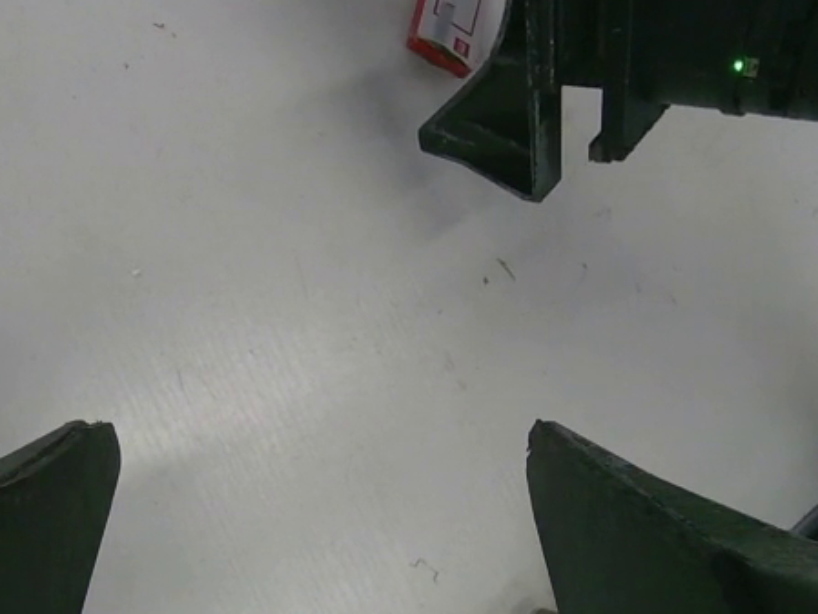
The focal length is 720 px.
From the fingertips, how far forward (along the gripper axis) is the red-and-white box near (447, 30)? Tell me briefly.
The red-and-white box: 30 centimetres.
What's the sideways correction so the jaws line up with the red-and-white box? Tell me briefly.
Roughly 7 centimetres right.
